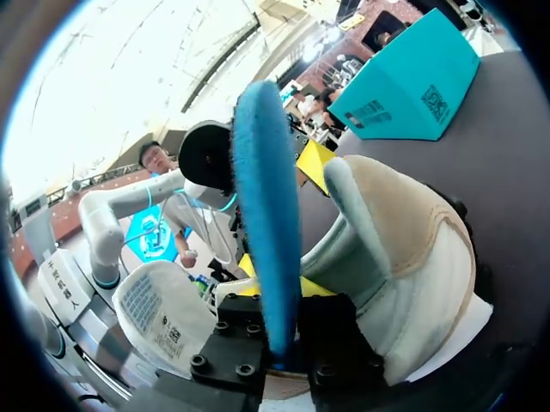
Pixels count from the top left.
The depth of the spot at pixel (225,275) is 2.13 m.
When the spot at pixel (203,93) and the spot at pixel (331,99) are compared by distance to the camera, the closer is the spot at pixel (331,99).
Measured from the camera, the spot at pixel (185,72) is 3.44 m away.
